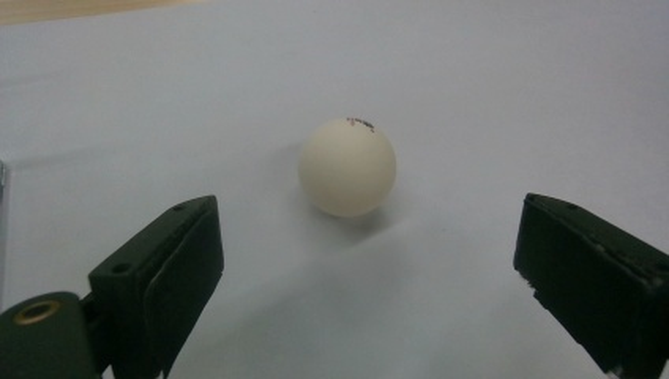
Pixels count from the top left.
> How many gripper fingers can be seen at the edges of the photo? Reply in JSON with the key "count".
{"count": 2}
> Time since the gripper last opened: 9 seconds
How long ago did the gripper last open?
9 seconds ago
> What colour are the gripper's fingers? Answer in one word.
Black
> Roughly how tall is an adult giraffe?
An adult giraffe is roughly 5 metres tall.
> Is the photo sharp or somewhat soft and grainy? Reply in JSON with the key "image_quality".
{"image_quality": "somewhat soft and grainy"}
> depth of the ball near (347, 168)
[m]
0.123 m
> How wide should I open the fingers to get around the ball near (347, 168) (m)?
0.037 m
